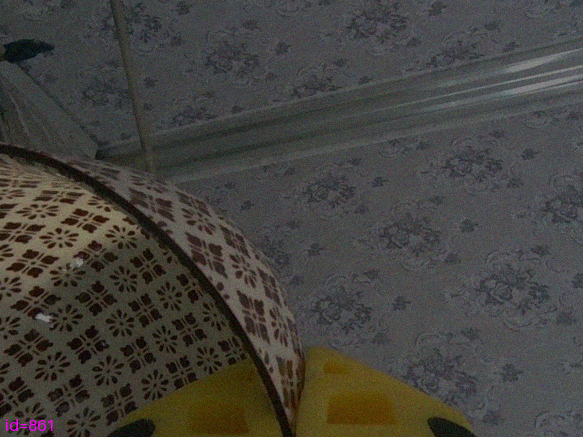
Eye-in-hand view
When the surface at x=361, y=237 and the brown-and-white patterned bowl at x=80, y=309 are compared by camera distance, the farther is the surface at x=361, y=237.
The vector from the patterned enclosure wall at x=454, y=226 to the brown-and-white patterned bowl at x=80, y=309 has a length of 11.9 in.
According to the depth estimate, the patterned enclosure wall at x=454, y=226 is 13.7 in from the camera.
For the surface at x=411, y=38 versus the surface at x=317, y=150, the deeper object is the surface at x=317, y=150.
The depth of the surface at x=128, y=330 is 4.8 in.
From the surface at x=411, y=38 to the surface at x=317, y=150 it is 5.2 in.
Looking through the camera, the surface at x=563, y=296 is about 11.9 in away.
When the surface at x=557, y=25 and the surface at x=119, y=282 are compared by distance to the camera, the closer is the surface at x=119, y=282.
